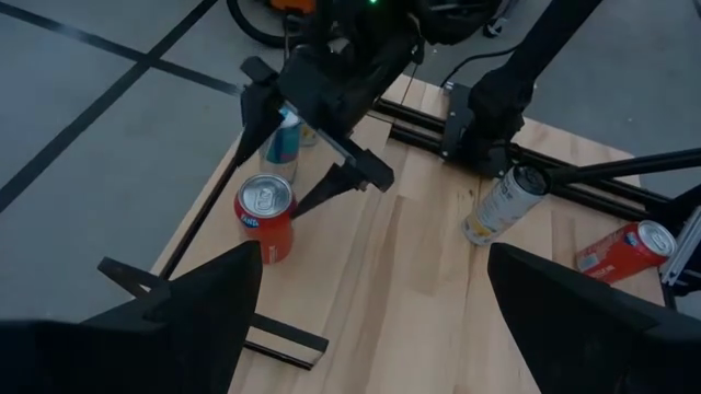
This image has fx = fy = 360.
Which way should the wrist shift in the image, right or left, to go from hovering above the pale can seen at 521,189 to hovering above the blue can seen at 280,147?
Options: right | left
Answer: left
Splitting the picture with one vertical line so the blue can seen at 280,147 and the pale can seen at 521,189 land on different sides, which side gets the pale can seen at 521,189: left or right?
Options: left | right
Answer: right
